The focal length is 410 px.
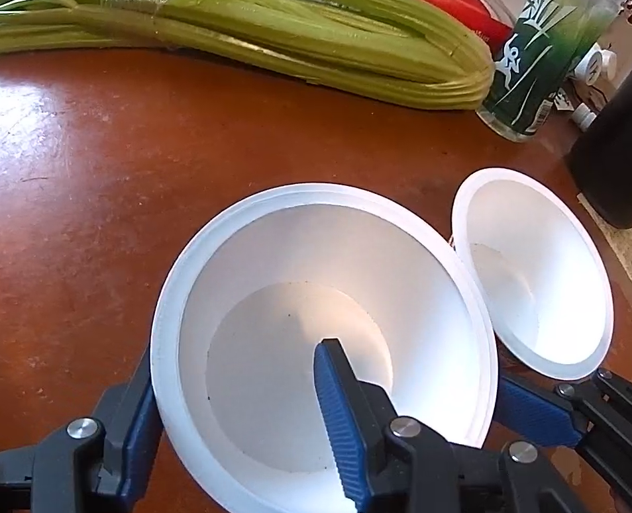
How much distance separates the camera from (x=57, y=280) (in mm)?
152

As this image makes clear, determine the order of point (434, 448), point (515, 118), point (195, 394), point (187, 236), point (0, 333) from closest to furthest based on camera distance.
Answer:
point (434, 448) < point (195, 394) < point (0, 333) < point (187, 236) < point (515, 118)

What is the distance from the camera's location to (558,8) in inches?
8.20

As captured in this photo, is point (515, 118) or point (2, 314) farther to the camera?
point (515, 118)

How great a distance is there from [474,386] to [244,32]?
0.228 meters

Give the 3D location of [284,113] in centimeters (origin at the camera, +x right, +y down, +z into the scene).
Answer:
(-1.8, -8.9, 24.2)

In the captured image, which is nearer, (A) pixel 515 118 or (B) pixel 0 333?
(B) pixel 0 333

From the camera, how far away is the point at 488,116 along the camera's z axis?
11.77 inches

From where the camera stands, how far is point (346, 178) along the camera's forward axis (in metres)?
0.229

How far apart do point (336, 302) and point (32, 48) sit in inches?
10.70

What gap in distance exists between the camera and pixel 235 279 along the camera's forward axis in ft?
0.428

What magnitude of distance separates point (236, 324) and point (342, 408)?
0.197 feet

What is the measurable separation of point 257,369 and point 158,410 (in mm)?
52

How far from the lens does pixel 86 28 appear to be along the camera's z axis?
0.215 meters

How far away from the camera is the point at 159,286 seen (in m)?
0.166

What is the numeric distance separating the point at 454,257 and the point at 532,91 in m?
0.217

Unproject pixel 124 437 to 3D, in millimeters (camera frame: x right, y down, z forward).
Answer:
(-37, 37, 70)

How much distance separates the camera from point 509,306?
20.4 centimetres

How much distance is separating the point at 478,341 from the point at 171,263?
13.0 centimetres

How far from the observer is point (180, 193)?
0.630 ft

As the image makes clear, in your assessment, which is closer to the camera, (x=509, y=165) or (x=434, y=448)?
(x=434, y=448)

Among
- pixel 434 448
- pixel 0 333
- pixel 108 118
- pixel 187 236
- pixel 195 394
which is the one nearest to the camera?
pixel 434 448

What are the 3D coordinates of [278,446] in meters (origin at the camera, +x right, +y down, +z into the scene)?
(-0.011, 0.065, 0.128)
